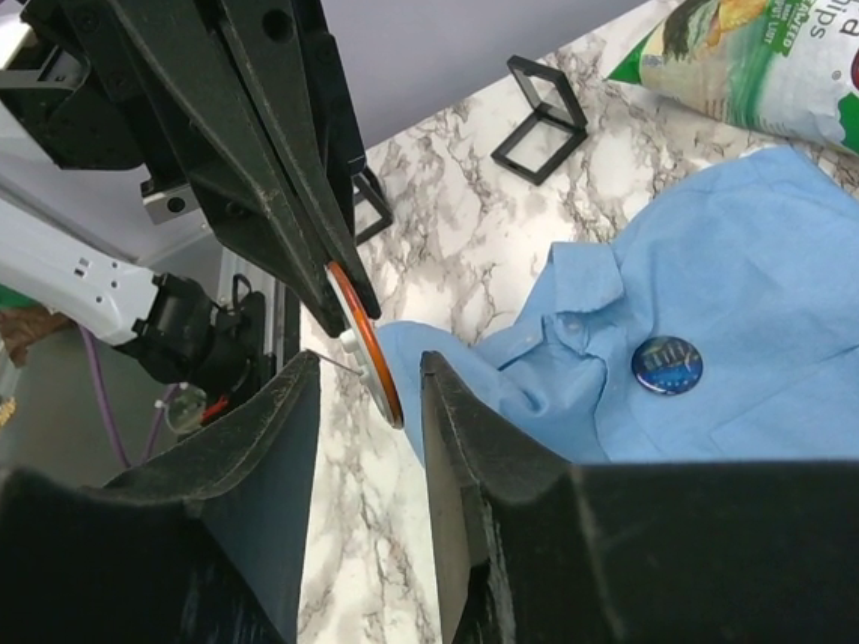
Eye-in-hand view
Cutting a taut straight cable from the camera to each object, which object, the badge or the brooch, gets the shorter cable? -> The badge.
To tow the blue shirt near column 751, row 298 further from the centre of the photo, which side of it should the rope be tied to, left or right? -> Right.
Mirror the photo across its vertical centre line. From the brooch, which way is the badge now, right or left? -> Right.
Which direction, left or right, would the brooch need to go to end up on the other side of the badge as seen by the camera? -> Left.
